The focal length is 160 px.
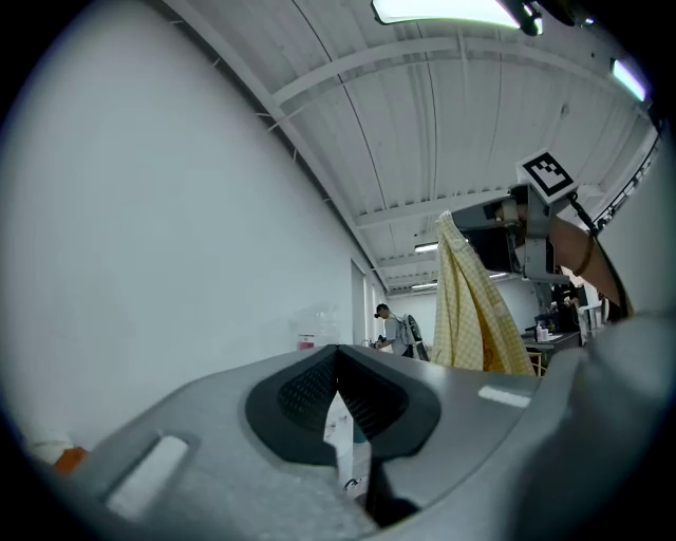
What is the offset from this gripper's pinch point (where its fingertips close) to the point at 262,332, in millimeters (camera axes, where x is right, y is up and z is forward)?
(-430, -318, 724)

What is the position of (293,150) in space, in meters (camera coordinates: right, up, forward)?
(-0.442, 1.200, 1.400)

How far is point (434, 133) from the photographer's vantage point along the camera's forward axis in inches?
47.63

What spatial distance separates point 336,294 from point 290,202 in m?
1.123

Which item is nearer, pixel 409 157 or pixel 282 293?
pixel 282 293

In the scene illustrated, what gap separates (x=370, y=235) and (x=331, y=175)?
4.933 feet

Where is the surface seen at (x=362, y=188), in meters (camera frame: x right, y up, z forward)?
(0.355, 1.060, 2.007)

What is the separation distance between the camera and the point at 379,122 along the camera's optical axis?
1.191 metres

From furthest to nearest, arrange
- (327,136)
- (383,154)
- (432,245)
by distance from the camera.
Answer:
(432,245)
(383,154)
(327,136)

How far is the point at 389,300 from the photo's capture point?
513.5 centimetres

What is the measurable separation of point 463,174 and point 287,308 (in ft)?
8.485

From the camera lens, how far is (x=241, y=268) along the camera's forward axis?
78.2 centimetres

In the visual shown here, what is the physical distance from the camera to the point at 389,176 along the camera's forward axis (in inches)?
71.30

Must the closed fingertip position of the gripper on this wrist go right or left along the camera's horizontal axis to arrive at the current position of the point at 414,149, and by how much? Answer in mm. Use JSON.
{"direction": "right", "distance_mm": 853}

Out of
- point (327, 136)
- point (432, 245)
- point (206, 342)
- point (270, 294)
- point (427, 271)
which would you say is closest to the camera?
point (206, 342)

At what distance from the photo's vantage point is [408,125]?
1.183m

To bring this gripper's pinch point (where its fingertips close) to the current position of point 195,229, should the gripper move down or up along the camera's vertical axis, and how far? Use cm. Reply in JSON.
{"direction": "up", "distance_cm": 22.1}

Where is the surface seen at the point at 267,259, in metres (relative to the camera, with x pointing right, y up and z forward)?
(-0.435, 0.052, 0.972)

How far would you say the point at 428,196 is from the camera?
2047 millimetres

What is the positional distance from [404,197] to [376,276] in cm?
261.5

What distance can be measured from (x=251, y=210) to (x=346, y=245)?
1.804 m

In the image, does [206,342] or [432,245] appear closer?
[206,342]

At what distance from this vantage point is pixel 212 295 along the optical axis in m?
0.610

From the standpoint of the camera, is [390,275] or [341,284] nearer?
[341,284]

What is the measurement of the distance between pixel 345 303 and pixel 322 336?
1.254 m

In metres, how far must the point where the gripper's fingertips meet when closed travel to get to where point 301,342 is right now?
0.873

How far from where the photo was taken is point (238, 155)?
800 mm
